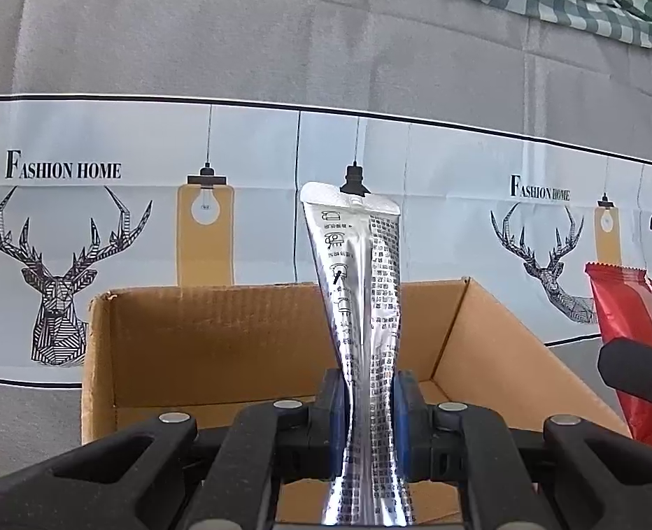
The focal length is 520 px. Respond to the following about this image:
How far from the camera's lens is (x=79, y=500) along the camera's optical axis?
6.6 centimetres

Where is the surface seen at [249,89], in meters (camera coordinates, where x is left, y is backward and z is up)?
(0.084, -0.529, 0.186)

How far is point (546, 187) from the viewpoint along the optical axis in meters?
0.69

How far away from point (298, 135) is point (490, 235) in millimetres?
291

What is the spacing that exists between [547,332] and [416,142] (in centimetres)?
28.6

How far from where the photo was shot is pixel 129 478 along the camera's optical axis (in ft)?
0.25

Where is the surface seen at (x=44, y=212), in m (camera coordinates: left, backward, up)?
(0.290, -0.476, 0.052)

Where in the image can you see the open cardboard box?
[103, 349]

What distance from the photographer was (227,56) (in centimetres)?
51.4

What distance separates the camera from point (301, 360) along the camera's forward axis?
1.249ft

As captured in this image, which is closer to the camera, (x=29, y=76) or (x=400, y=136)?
(x=29, y=76)

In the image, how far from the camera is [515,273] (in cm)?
67.7

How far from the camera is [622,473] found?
76 mm

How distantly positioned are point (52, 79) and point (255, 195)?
10.08 inches

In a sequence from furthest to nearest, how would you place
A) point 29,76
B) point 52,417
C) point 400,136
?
point 400,136
point 29,76
point 52,417

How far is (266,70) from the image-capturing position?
53.1 centimetres

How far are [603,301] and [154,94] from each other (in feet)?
1.53

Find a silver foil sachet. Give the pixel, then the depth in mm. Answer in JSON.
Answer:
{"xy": [359, 294], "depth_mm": 154}
